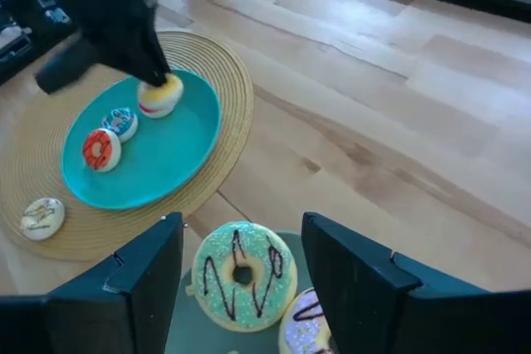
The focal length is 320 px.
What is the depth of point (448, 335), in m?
0.05
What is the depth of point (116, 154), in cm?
36.6
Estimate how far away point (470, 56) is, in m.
0.33
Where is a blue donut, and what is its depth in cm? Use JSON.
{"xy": [119, 122], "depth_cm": 39.1}
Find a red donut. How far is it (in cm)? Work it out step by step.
Pixel: (99, 150)
Edges: (102, 128), (102, 171)
Apparent span = 171 − 128 = 43 px
Physical span ≈ 4.9 cm
Distance from the camera = focal length × physical span / apparent span = 320 × 4.9 / 43 = 36.5 cm
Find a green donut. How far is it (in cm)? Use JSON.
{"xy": [240, 273], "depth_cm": 25.6}
